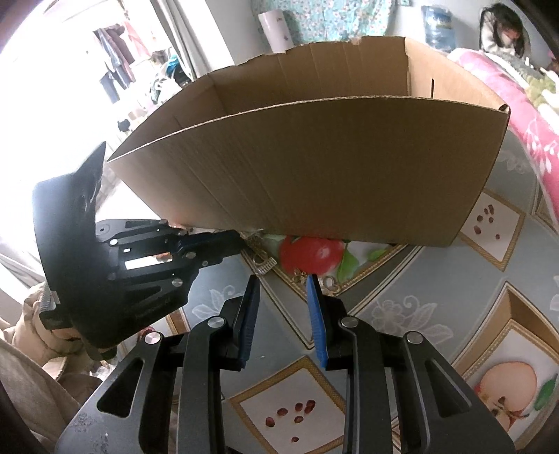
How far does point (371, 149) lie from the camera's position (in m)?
0.083

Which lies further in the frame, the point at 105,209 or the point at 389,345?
the point at 105,209

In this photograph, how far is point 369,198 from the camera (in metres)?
0.110

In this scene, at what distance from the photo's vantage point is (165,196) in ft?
0.566

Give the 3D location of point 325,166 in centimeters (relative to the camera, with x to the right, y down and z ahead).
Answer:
(1.9, -3.0, 9.9)

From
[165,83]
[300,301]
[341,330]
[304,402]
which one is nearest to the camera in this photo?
[341,330]

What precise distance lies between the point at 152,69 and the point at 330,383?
2601 mm

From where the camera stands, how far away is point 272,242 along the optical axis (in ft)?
0.589

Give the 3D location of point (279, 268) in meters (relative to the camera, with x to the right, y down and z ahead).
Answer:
(-0.005, 0.030, 0.164)

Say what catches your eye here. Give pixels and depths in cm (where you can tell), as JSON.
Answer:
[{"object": "ring", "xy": [330, 281]}, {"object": "tall open cardboard box", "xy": [314, 167], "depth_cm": 10.2}]

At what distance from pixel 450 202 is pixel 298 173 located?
8.6 centimetres

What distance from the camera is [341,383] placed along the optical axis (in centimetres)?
10.4

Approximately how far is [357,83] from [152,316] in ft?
1.062

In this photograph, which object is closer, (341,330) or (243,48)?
(341,330)

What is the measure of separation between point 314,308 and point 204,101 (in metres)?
0.320

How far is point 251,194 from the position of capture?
5.41 inches

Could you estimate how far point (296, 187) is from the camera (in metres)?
0.119

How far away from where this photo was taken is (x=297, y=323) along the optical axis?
0.445 feet
